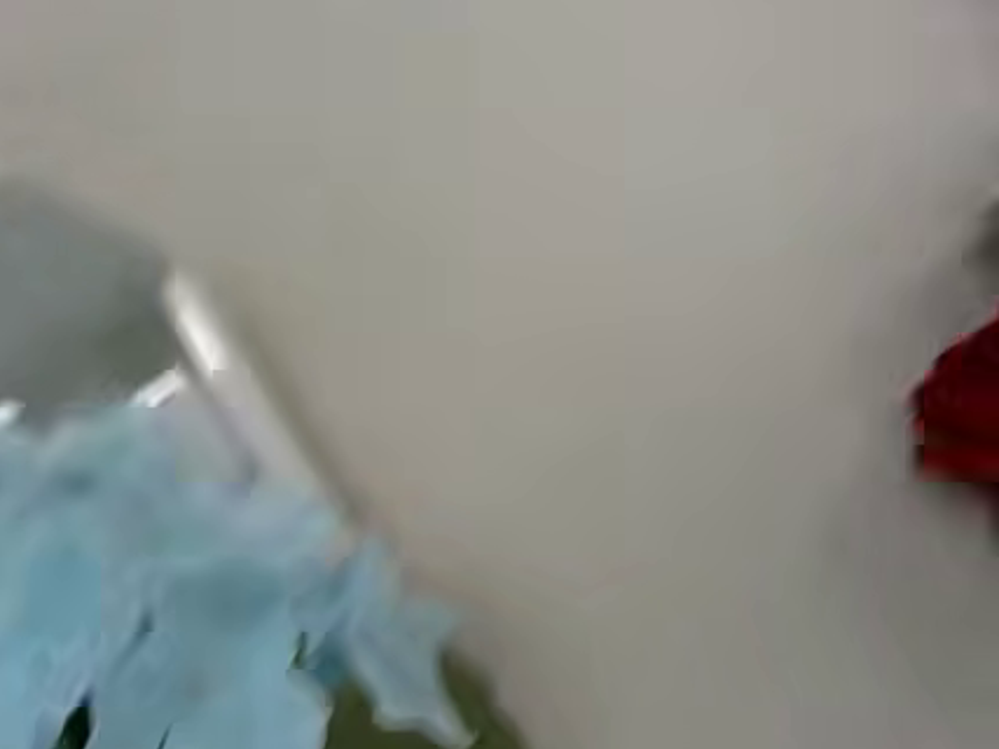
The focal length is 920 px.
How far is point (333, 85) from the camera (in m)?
0.367
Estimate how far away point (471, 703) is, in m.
0.281
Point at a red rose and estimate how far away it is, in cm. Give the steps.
Pixel: (958, 410)
Endpoints: (955, 342), (955, 478)
Size in the image = 478 − 342 = 136 px
True size ≈ 5.1 cm
Distance = focal length × true size ÷ size in the image = 920 × 5.1 ÷ 136 = 34.5 cm
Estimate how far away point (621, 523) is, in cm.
34.0
